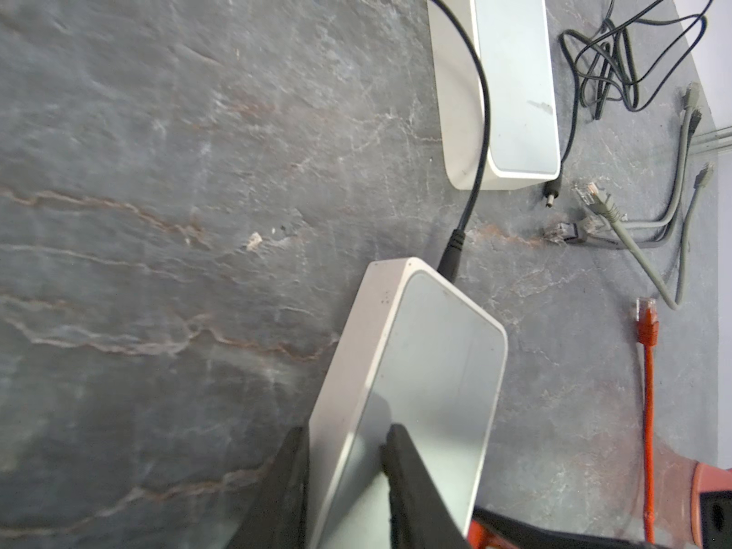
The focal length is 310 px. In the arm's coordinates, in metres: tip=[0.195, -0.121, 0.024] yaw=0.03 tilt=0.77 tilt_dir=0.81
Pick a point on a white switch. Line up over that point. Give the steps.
White switch: pixel (414, 380)
Spot straight below the gripper: (338, 448)
Error right in the picture ≈ 0.026 m
Error up in the picture ≈ 0.017 m
Picture right, in the arm's axes = (cos(yaw), sin(yaw)) = (cos(0.03), sin(0.03)) = (1.000, 0.030)
Picture up, in the arm's axes = (-sin(yaw), cos(yaw)) = (-0.030, 1.000)
Move = error right * picture right + error up * picture up = 0.026 * (1.000, 0.030) + 0.017 * (-0.030, 1.000) = (0.025, 0.018) m
New position = tip + move = (0.195, -0.121) + (0.025, 0.018) = (0.220, -0.103) m
Distance to move = sqrt(0.025^2 + 0.018^2) = 0.031 m
Lined up to begin with (within 0.02 m)? 0.031 >= 0.02, so no
